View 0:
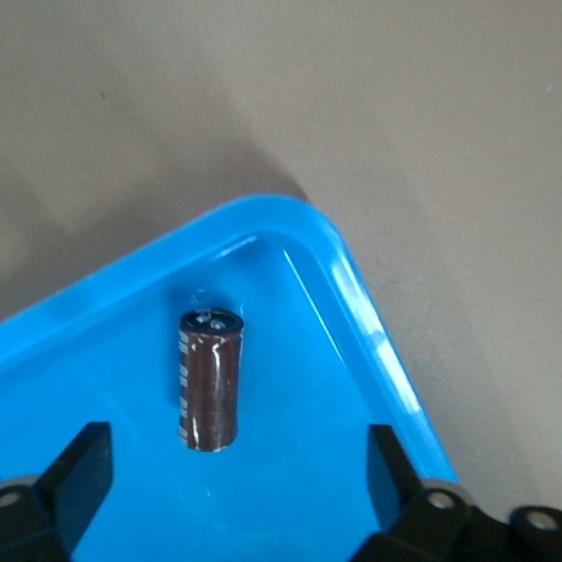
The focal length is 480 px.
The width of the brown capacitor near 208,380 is 2.6 cm.
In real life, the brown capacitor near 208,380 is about 6.7 cm long.
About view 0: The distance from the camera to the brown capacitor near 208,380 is 21.1 cm.
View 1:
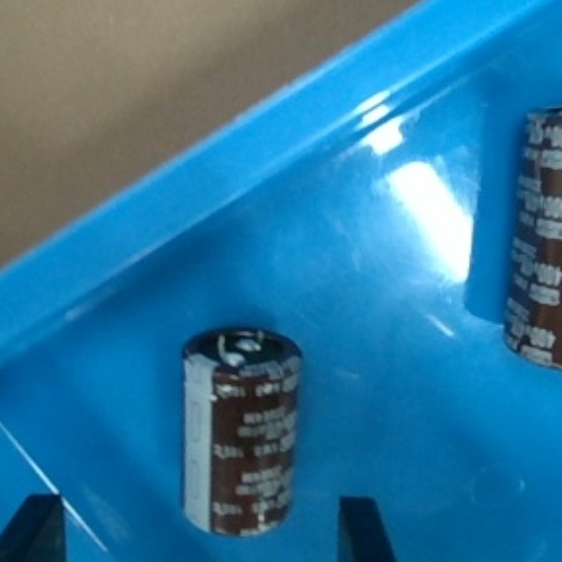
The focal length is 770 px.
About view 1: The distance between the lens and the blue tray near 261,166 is 16.4 cm.
